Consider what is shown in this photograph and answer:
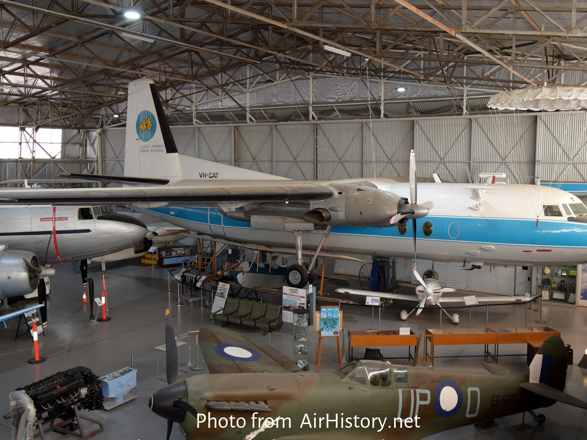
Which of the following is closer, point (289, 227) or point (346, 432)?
point (346, 432)

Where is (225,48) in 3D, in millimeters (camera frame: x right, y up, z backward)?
(-3795, 9616, -25631)

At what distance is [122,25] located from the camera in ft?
68.5

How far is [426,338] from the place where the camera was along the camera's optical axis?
11.6 metres

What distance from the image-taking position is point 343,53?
47.3 ft

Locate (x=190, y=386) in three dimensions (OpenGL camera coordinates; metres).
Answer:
(-1.56, -2.53, -7.05)

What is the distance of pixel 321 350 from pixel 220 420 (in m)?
6.64

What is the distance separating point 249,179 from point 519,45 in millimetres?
12526

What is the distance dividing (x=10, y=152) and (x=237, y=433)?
37523 mm

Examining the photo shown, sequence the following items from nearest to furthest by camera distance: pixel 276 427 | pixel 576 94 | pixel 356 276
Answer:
pixel 276 427 → pixel 576 94 → pixel 356 276

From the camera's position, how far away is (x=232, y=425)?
6.89 meters

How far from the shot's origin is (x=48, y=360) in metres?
12.5

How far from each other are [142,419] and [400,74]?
20163mm

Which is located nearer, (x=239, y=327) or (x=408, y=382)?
(x=408, y=382)

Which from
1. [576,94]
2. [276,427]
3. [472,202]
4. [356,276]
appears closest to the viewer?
[276,427]

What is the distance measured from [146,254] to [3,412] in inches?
629

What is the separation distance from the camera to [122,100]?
117 ft

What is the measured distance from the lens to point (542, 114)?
2007 cm

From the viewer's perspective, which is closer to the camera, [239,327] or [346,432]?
[346,432]

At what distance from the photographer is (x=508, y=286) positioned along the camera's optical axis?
19.5 m

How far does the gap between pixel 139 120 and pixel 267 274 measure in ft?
26.9

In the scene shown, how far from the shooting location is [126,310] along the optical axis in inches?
674

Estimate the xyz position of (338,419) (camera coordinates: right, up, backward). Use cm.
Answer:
(72, -316, -727)
